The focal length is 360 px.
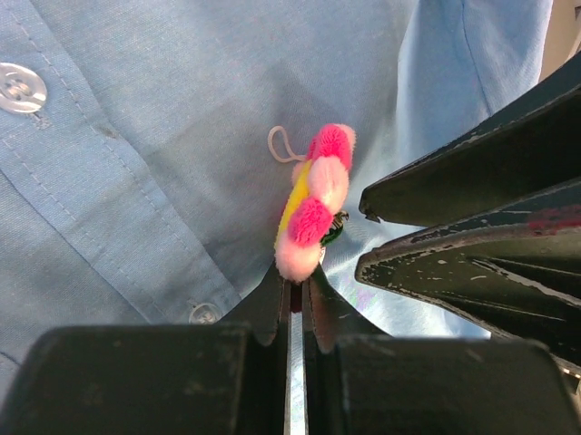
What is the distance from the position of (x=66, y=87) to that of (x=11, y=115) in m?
0.014

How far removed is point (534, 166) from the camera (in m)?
0.111

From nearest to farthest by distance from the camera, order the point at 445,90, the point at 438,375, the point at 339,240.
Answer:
the point at 438,375 < the point at 339,240 < the point at 445,90

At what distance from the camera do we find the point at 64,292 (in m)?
0.097

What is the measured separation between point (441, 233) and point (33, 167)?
0.109m

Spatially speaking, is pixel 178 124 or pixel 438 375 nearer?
pixel 438 375

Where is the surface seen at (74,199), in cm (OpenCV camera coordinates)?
(-6.0, -0.5, 9.5)

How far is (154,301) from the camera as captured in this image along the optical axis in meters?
0.115

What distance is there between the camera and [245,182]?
0.429ft

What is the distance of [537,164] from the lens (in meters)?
0.110

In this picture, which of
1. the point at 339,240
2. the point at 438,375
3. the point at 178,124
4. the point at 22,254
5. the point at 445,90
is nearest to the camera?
the point at 438,375

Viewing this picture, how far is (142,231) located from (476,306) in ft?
0.352

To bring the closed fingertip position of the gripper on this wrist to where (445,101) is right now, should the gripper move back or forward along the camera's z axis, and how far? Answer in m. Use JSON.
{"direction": "forward", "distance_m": 0.038}

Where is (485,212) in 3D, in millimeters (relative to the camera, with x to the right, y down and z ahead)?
(52, -2, 96)

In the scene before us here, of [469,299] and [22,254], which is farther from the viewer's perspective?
[469,299]

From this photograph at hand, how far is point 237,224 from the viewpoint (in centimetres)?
13.1

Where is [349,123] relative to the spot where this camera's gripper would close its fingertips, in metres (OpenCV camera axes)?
(0.024, -0.062, 0.012)

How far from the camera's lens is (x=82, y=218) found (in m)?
0.097

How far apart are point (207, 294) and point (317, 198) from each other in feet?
0.184

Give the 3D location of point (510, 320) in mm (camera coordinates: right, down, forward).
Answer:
(67, 32, 109)

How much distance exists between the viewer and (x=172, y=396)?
0.030 meters

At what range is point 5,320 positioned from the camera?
0.090 meters

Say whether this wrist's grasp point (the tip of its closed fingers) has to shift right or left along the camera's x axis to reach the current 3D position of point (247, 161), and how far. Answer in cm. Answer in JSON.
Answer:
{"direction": "left", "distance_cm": 1.8}

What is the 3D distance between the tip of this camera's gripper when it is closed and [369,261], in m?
0.044

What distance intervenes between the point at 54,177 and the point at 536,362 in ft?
0.349

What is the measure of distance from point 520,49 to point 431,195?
11.1cm

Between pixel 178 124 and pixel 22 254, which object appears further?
pixel 178 124
